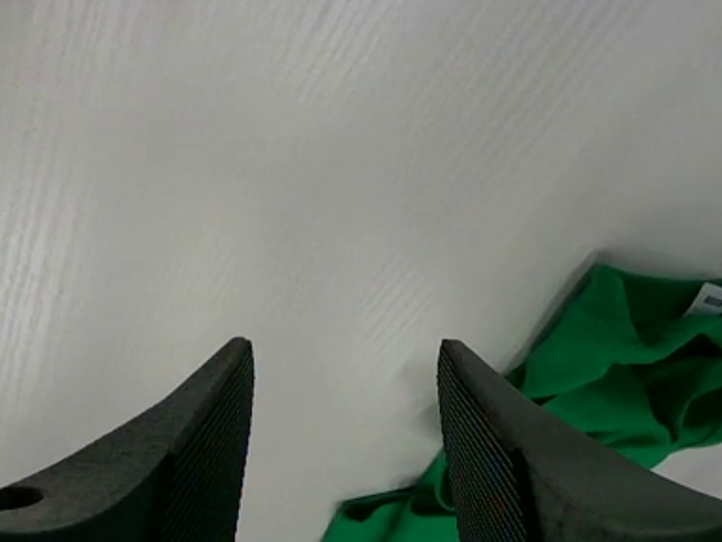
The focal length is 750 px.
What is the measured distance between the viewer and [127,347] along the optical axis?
0.926 feet

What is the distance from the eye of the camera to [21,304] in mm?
249

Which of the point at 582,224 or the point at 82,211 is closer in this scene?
the point at 82,211

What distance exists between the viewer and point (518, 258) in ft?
0.991

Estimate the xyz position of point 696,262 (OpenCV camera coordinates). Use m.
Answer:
(0.154, -0.004, 0.341)

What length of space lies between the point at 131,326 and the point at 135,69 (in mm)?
111

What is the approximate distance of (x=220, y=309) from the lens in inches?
10.96

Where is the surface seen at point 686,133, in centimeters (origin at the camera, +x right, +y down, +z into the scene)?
(11.9, -5.0, 26.9)

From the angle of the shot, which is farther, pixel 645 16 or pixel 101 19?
pixel 645 16

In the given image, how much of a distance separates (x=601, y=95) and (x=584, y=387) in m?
0.168

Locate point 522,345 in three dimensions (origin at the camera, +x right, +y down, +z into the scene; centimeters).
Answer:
(7.7, 3.6, 35.9)

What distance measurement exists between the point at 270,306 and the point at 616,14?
15.7 cm

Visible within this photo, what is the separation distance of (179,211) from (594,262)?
17.9cm

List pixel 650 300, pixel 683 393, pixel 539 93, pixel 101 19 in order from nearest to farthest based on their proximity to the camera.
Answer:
pixel 101 19 < pixel 539 93 < pixel 650 300 < pixel 683 393

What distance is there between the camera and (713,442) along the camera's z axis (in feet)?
1.328

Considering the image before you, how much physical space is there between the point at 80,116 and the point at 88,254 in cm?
5.5

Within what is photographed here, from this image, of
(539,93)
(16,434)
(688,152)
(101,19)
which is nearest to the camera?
(101,19)

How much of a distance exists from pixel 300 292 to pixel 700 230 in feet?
0.577

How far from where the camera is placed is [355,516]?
45.7 centimetres

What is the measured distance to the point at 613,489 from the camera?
7.5 centimetres

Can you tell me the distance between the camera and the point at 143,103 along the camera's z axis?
20.1 cm

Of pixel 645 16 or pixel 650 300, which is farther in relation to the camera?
pixel 650 300

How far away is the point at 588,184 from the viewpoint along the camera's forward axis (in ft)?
0.909
